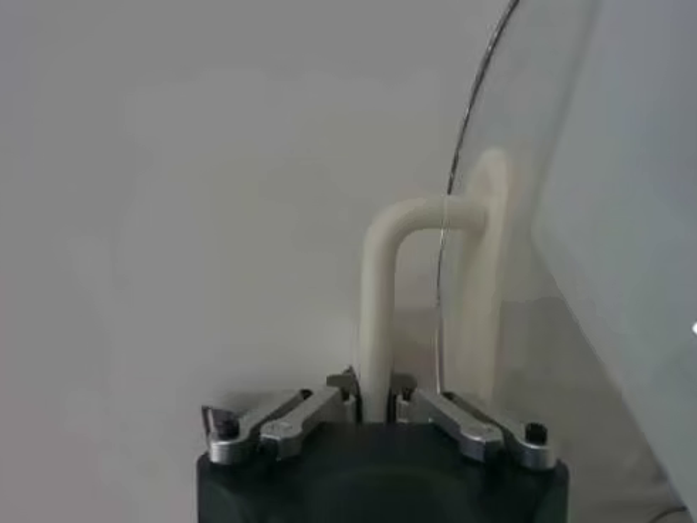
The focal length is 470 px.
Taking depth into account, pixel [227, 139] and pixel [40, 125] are 20.9 cm apart.
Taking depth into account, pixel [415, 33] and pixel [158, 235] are 39.3 cm apart.
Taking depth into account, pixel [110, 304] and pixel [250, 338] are 20.0 cm apart.
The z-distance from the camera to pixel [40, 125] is 52.1 cm.
